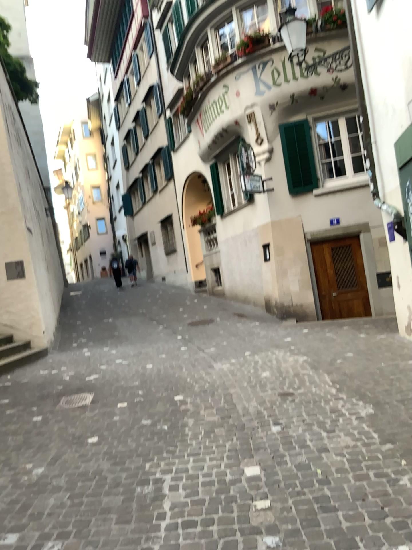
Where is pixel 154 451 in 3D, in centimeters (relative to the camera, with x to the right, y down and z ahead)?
(-37, 134, 337)

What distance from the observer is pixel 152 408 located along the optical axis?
4461 mm

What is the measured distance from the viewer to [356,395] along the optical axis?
405cm

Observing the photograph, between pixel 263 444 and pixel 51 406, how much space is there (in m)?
2.59

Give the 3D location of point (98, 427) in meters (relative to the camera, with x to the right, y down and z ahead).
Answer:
(-0.93, 1.39, 4.01)

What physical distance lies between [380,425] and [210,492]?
1394 millimetres

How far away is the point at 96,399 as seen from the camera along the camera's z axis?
16.1 ft

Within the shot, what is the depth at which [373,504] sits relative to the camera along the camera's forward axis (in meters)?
2.35

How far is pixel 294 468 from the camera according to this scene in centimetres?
283

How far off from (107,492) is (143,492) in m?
0.24

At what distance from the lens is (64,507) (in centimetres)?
267

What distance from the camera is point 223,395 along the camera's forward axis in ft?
15.4

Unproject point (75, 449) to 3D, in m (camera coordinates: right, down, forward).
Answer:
(-1.01, 1.40, 3.55)

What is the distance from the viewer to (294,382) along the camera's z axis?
4.77 metres

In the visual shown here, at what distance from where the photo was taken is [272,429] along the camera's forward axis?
353 centimetres
